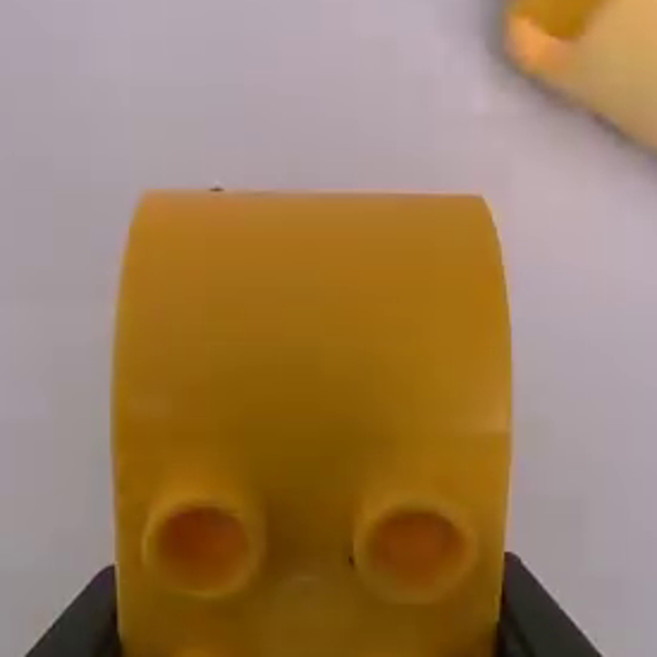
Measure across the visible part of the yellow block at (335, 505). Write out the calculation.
Physical size ≈ 3.1 cm
Edges: (115, 505), (507, 505)
Size in pixels = 507 − 115 = 392 px
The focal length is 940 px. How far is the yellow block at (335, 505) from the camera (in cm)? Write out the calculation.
Depth = focal length × physical size / size in pixels = 940 × 3.1 / 392 = 7.4 cm
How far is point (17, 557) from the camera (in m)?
0.195
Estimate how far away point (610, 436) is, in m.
0.176
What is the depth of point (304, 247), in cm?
7.9
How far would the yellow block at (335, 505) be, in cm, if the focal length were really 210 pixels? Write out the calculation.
Depth = focal length × physical size / size in pixels = 210 × 3.1 / 392 = 1.7 cm
